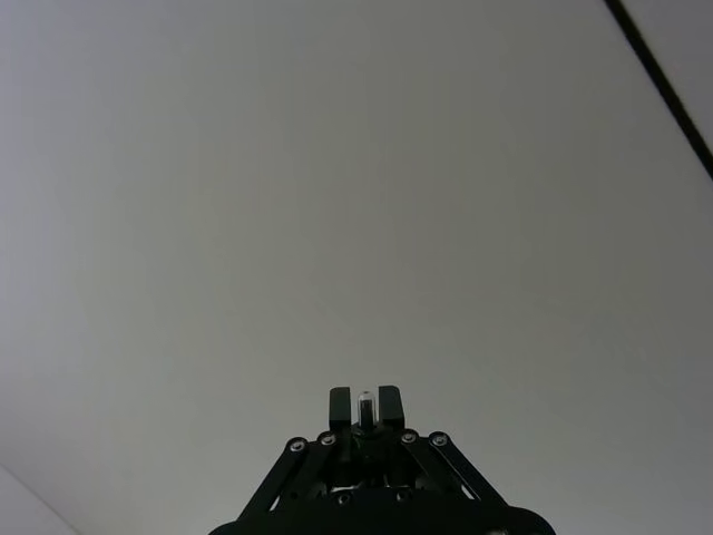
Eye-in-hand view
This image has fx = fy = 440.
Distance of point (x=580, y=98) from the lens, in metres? Approx. 0.166 metres
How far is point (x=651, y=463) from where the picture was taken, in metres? Approx. 0.240 metres
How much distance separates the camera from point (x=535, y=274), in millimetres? Approx. 209 millimetres
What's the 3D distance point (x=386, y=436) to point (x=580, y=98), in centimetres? Approx. 14.4 centimetres
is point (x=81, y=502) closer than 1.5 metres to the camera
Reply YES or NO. YES
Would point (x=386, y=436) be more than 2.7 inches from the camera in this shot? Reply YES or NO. YES
